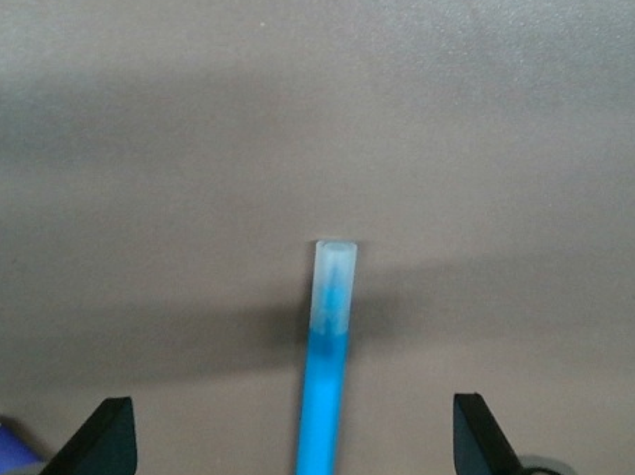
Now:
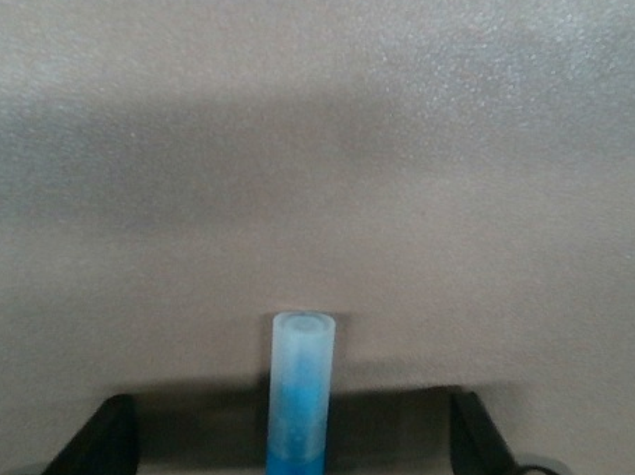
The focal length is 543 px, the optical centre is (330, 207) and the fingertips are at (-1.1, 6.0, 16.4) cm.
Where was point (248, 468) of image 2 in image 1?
[291, 343]
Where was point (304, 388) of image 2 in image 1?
[337, 288]
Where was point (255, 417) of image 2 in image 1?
[298, 308]
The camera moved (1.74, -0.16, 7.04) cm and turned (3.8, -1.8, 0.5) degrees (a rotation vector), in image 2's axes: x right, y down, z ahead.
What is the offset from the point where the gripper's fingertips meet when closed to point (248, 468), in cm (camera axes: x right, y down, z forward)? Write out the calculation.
In image 1: (291, 343)
Lens distortion: small
With the camera's turn undone = (291, 343) rotated by (-3.8, 1.8, -0.5) degrees = (309, 382)
Disparity in y = 382 - 468 = -86 px
Pixels from centre = 382 - 207 = 175 px
Depth = (focal length * move down - pixels from centre * move ahead) / disparity = (543 * (-0.16) - 175 * 7.04) / (-86) = (-86.88 - 1232) / (-86) = -1318.88 / (-86) = 15.3 cm
Right of the camera = (x - centre x) * depth / focal length = (248 - 330) * 15.3 / 543 = -2.3 cm
Down from the camera = (y - centre y) * depth / focal length = (468 - 207) * 15.3 / 543 = 7.4 cm
From the fingertips = (right, down, depth) - fingertips = (-2.3, 7.4, 15.3) - (-1.1, 6.0, 16.4) = (-1.2, 1.4, -1.1) cm
Would closing now pinch that exact spot? maybe
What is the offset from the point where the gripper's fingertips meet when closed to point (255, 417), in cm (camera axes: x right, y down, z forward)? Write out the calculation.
In image 1: (298, 308)
Lens distortion: small
With the camera's turn undone = (298, 308) rotated by (-3.8, 1.8, -0.5) degrees = (316, 346)
Disparity in y = 346 - 417 = -71 px
Pixels from centre = 346 - 207 = 139 px
Depth = (focal length * move down - pixels from centre * move ahead) / disparity = (543 * (-0.16) - 139 * 7.04) / (-71) = (-86.88 - 978.56) / (-71) = -1065.44 / (-71) = 15.0 cm
Right of the camera = (x - centre x) * depth / focal length = (255 - 330) * 15.0 / 543 = -2.1 cm
Down from the camera = (y - centre y) * depth / focal length = (417 - 207) * 15.0 / 543 = 5.8 cm
From the fingertips = (right, down, depth) - fingertips = (-2.1, 5.8, 15.0) - (-1.1, 6.0, 16.4) = (-1.0, -0.2, -1.4) cm
Would closing now pinch that exact spot? yes
